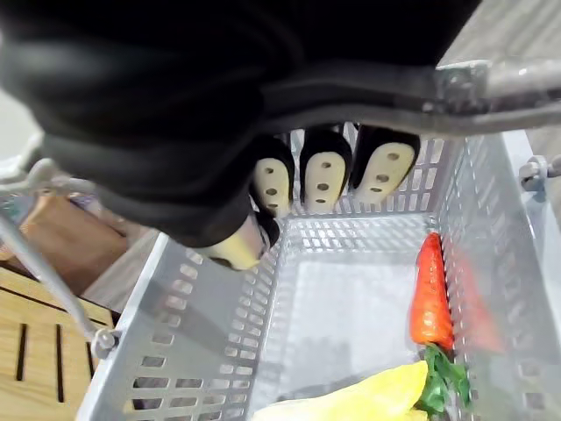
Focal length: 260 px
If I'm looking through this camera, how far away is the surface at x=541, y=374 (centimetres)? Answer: 10.3
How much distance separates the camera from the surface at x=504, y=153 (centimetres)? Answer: 13.8
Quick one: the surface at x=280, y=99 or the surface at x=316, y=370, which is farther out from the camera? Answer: surface at x=316, y=370
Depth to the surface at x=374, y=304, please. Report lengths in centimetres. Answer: 30.4
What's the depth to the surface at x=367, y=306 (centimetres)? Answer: 30.6
